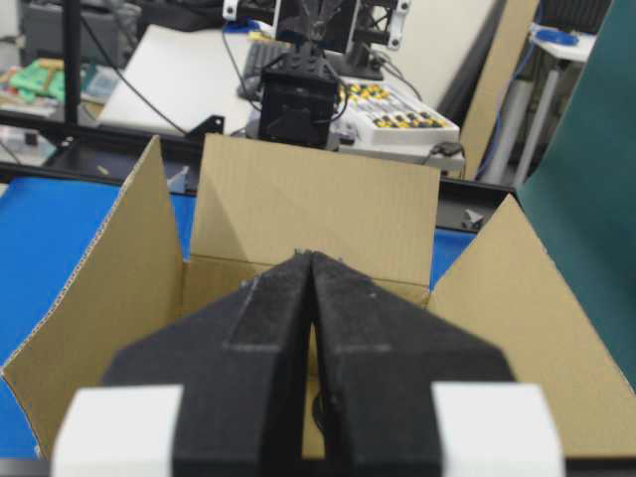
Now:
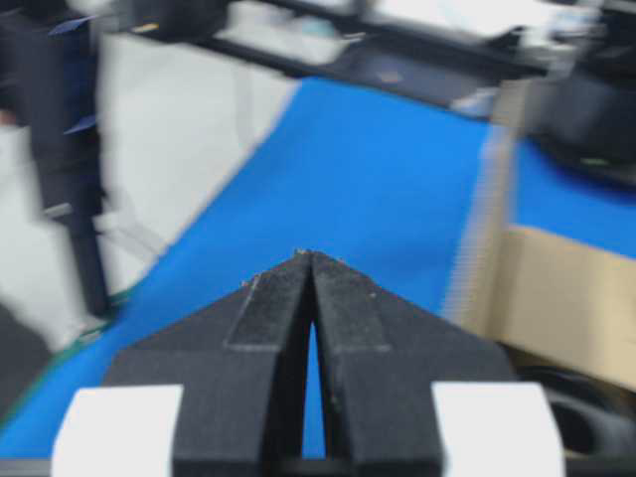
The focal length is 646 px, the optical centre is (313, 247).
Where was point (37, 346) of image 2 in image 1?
out of view
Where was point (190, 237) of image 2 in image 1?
out of view
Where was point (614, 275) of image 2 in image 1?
hidden
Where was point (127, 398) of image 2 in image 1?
on the gripper
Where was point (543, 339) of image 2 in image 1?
hidden
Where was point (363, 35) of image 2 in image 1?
[77, 139]
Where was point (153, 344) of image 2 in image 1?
on the gripper
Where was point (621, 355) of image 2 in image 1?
hidden
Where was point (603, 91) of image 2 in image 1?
hidden
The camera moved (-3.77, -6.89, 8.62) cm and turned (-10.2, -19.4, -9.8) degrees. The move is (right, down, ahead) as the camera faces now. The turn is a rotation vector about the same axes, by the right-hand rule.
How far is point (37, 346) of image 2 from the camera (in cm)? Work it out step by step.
In image 1: out of view, so can't triangulate
Depth by eye ≈ 51.0 cm
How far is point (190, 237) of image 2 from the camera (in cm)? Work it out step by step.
In image 1: out of view, so can't triangulate
Depth by eye ≈ 50.0 cm
